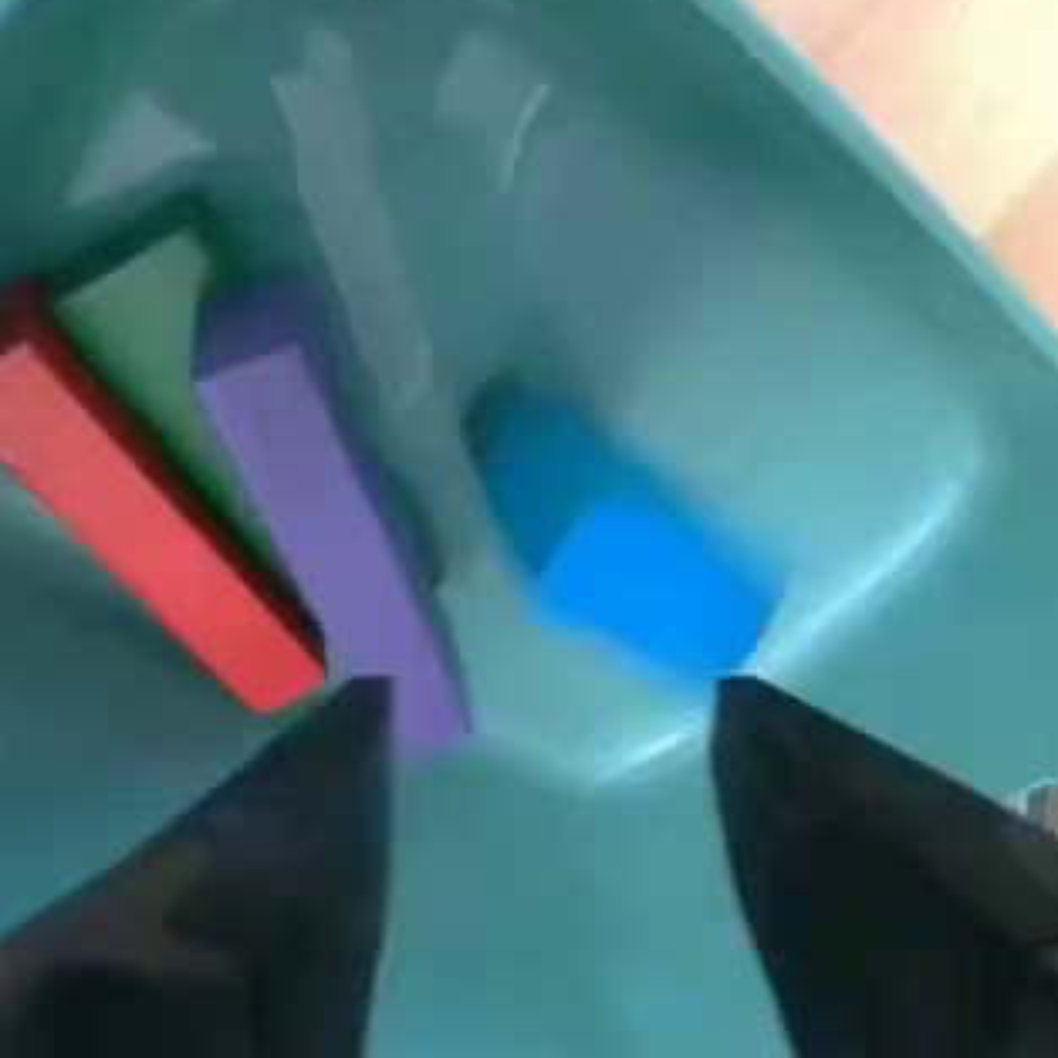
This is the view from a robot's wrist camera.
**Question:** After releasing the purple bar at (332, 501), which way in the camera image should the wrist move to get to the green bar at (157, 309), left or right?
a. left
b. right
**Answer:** a

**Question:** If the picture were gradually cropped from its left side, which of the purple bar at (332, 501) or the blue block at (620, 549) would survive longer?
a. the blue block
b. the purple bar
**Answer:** a

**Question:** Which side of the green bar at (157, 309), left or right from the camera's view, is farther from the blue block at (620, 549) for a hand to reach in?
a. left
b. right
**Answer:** a

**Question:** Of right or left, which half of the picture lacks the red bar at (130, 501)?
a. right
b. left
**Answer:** a

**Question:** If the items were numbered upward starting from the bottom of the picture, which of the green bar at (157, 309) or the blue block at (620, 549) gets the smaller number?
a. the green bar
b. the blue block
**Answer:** b

